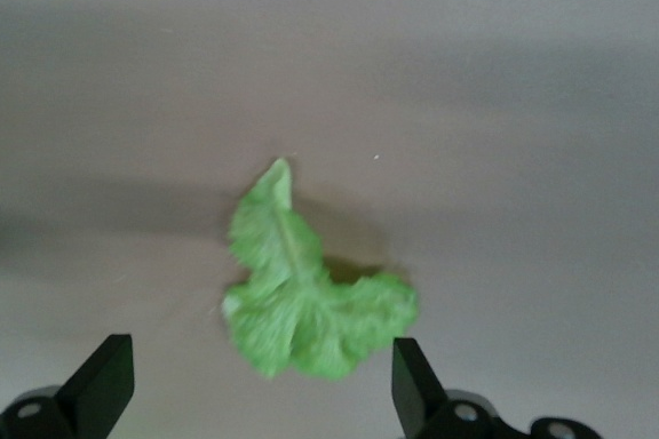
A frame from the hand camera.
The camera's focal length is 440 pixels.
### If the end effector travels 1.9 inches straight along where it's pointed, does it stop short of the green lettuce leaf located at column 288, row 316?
Yes.

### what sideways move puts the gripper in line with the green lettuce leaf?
0.3 inches to the right.

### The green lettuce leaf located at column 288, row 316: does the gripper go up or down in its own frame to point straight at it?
Down.

